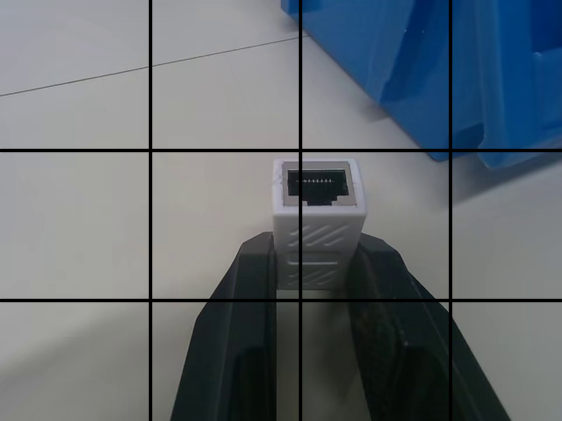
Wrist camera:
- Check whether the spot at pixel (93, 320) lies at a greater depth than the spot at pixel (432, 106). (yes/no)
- no
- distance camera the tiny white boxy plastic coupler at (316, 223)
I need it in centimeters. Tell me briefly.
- Depth: 7.7 centimeters.
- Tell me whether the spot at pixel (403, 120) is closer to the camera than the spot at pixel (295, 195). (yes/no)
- no
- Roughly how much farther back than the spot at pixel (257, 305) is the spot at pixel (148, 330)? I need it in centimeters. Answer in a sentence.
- The spot at pixel (148, 330) is farther by 2.7 centimeters.
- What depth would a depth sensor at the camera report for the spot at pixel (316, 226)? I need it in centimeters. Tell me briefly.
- About 7.7 centimeters.
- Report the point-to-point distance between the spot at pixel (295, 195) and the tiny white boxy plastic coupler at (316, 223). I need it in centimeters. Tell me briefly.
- About 0.8 centimeters, straight-line.
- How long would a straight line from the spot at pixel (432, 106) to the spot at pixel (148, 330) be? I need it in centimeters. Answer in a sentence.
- It's about 11.5 centimeters.
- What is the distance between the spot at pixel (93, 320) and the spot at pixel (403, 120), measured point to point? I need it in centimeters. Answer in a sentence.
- That's roughly 12.6 centimeters.
